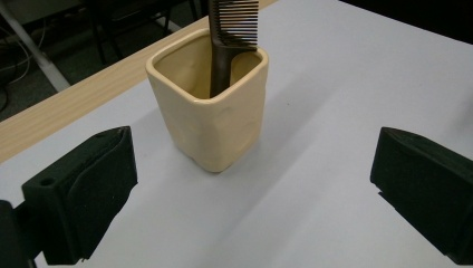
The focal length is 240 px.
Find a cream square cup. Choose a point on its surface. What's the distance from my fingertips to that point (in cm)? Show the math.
Where the fingertips would meet: pixel (257, 150), depth ≈ 11.4 cm
Cream square cup: pixel (214, 125), depth ≈ 18.6 cm
Ahead = object depth - fingertip depth = 18.6 - 11.4 = 7.2 cm
Right of the fingertips ≈ -2.6 cm
Down from the fingertips ≈ -1.4 cm
Total distance = √(ahead² + right² + down²) = √(7.2² + (-2.6)² + (-1.4)²) = 7.8 cm
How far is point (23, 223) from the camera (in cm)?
5.6
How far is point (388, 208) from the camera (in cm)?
23.3
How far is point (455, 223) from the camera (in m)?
0.063
